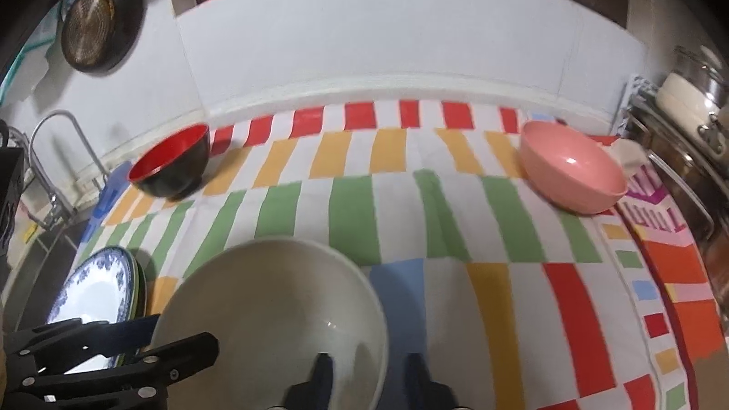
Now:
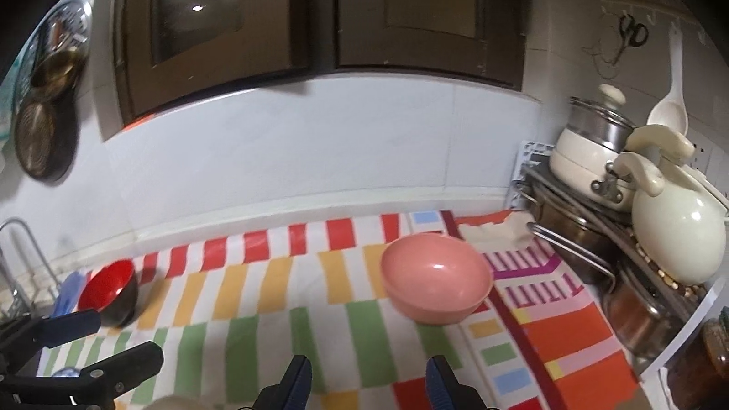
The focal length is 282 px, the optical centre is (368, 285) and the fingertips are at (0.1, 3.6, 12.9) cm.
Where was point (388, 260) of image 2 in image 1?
[525, 139]
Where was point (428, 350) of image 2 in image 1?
[570, 237]
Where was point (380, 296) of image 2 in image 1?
[513, 176]
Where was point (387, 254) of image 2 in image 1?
[526, 131]
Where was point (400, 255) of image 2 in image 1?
[535, 138]
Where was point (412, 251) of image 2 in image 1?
[547, 138]
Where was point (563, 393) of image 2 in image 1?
[680, 318]
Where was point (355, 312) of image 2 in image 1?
[491, 185]
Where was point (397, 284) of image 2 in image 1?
[536, 164]
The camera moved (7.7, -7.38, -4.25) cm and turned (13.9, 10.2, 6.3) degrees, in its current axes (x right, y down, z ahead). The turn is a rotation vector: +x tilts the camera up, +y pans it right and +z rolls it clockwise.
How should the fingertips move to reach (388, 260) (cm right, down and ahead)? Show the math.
In image 1: (525, 139)
Lens distortion: too large to triangulate
Depth by eye ~ 31.6 cm
Right of the camera = (x - centre x) * depth / focal length = (388 - 368) * 31.6 / 282 = 2.2 cm
Down from the camera = (y - centre y) * depth / focal length = (260 - 285) * 31.6 / 282 = -2.8 cm
From the fingertips = (right, down, depth) - fingertips = (2.2, -2.8, 31.6) - (0.1, 3.6, 12.9) = (2.1, -6.4, 18.7) cm
If I closed now, would that point be between the fingertips? no
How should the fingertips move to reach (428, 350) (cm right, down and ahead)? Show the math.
In image 1: (570, 237)
Lens distortion: too large to triangulate
Depth by eye ~ 27.7 cm
Right of the camera ~ 6.2 cm
Down from the camera ~ 6.6 cm
From the fingertips = (right, down, depth) - fingertips = (6.2, 6.6, 27.7) - (0.1, 3.6, 12.9) = (6.1, 3.0, 14.8) cm
If I closed now, would that point be between the fingertips? no
